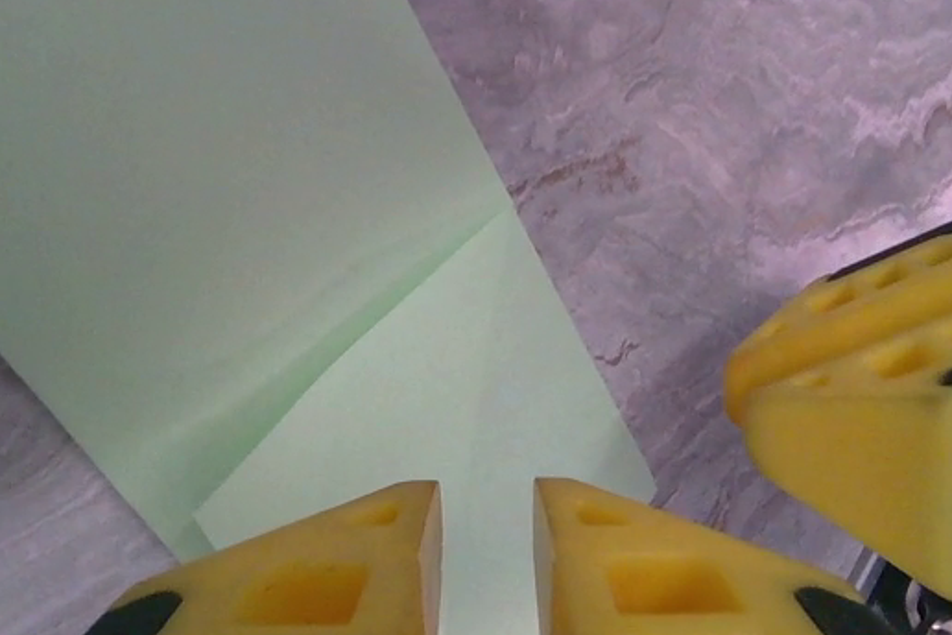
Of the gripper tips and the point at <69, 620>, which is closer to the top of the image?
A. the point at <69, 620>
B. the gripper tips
B
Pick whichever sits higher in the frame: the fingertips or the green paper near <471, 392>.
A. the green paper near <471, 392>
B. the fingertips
A
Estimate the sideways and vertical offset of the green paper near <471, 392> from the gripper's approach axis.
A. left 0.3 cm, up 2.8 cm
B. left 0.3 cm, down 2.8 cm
B
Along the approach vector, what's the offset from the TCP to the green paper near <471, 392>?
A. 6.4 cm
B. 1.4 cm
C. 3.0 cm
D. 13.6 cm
A
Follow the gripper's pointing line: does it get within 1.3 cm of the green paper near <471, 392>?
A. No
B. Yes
A
